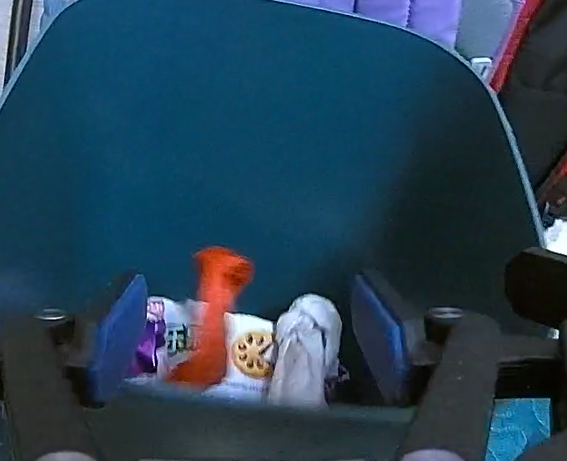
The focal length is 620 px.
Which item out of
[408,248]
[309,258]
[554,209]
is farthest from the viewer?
[554,209]

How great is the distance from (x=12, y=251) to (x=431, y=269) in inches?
8.41

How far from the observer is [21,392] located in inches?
3.03

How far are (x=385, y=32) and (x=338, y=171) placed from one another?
99mm

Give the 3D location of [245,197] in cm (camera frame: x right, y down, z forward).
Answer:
(-2.5, -2.2, 41.5)

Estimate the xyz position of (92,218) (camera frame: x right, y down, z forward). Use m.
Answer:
(-0.122, -0.006, 0.389)

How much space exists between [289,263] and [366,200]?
8.3 cm

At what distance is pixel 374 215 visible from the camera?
40.3 cm

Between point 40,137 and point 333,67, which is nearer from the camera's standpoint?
point 40,137

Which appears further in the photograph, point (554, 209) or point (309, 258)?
point (554, 209)

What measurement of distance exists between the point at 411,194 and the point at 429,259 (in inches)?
1.88

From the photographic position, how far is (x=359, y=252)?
1.394ft

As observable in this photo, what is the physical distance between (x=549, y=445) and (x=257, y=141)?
33.4 cm

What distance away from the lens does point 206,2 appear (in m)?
0.32

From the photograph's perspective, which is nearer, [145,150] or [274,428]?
[274,428]

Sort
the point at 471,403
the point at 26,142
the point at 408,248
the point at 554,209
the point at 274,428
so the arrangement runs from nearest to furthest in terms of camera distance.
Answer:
the point at 471,403 → the point at 274,428 → the point at 26,142 → the point at 408,248 → the point at 554,209

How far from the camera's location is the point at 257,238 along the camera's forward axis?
440 millimetres

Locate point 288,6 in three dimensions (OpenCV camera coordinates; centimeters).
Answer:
(0.3, -12.0, 32.1)

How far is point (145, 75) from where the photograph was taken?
1.120 ft

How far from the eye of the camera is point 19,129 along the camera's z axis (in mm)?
251

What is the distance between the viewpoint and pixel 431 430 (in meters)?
0.07

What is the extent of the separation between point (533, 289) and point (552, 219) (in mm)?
520

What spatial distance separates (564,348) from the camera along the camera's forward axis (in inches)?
3.51
